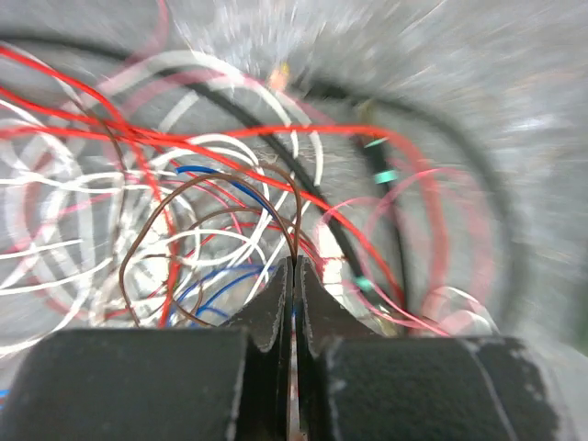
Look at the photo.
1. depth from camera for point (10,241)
approximately 18.9 cm
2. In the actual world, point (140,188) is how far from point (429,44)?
approximately 18.7 cm
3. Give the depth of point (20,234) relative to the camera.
approximately 19.0 cm
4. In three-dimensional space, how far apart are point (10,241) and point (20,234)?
approximately 0.6 cm
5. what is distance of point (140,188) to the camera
approximately 19.6 cm
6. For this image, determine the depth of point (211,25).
approximately 19.2 cm
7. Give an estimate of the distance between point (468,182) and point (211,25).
approximately 17.7 cm
